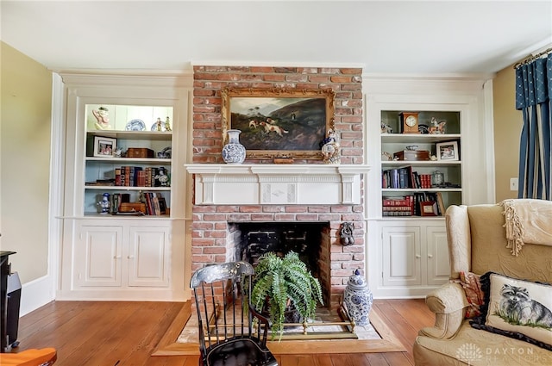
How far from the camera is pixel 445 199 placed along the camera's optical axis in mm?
3189

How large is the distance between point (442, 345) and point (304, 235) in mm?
1701

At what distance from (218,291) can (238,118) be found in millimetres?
1669

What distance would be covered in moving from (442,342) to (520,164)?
192 centimetres

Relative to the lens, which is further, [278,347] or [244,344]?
[278,347]

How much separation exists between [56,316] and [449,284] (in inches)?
129

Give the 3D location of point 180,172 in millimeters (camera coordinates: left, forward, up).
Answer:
(1014, 2854, 110)

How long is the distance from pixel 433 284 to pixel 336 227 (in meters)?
1.38

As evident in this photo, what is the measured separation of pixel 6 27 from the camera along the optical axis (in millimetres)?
2100

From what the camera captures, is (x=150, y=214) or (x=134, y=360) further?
(x=150, y=214)

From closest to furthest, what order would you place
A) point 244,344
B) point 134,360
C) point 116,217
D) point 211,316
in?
point 244,344 < point 134,360 < point 211,316 < point 116,217

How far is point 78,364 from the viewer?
1.83 m

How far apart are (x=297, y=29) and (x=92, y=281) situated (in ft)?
10.4

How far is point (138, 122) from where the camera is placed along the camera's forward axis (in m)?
3.02

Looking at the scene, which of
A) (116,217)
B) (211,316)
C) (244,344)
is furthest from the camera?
(116,217)

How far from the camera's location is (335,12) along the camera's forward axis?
189 centimetres

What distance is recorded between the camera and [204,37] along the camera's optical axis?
221 centimetres

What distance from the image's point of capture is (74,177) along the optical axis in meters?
2.85

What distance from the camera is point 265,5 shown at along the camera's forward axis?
1.82 meters

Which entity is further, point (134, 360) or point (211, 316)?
point (211, 316)

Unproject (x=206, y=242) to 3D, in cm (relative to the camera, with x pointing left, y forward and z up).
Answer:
(65, 251, -56)

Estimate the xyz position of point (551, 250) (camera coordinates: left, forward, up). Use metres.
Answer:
(-1.68, 1.63, -0.41)

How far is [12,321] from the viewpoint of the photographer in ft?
6.70
